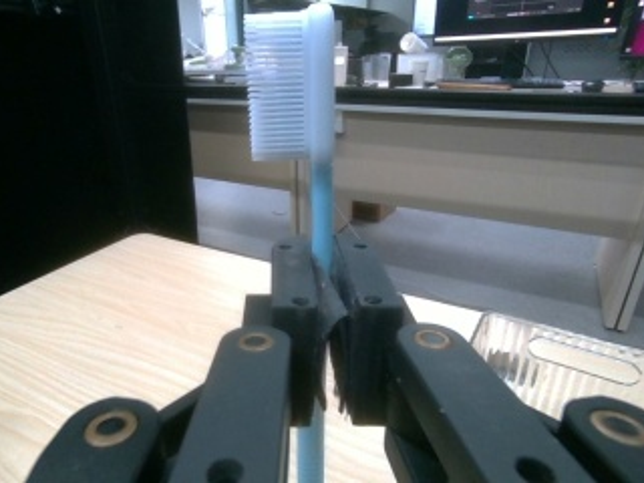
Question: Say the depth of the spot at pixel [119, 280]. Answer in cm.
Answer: 53.3 centimeters.

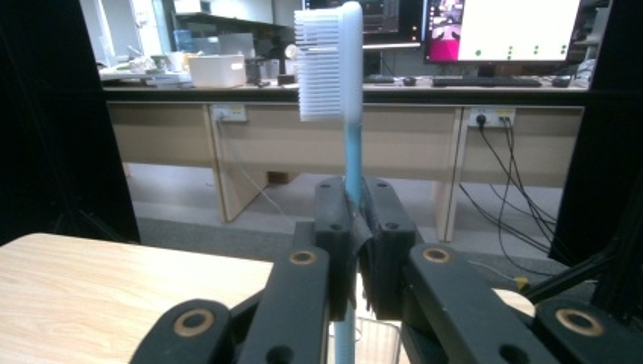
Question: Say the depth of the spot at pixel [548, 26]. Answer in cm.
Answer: 144.5 centimeters.

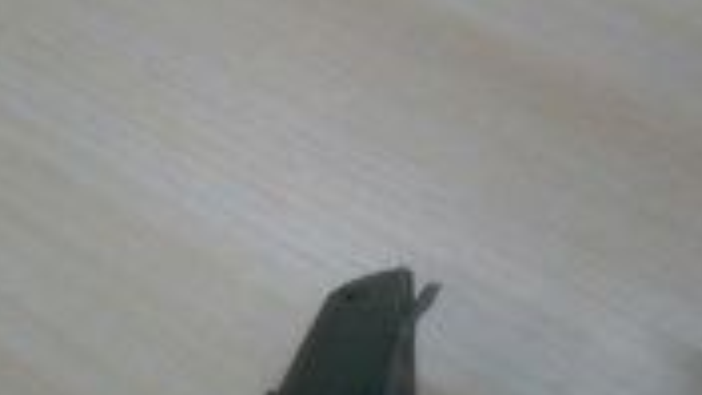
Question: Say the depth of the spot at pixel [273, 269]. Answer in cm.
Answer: 13.0 centimeters.

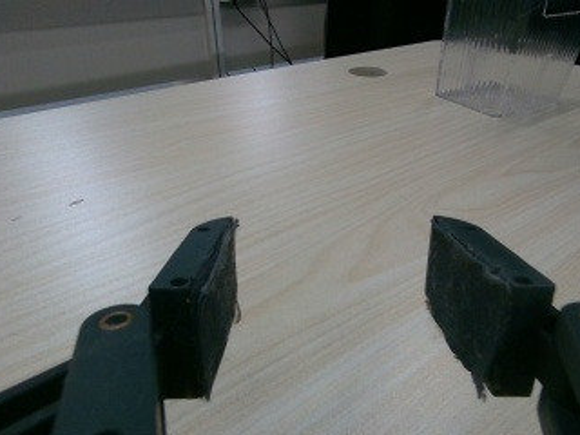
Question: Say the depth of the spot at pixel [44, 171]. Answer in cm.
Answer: 27.7 centimeters.

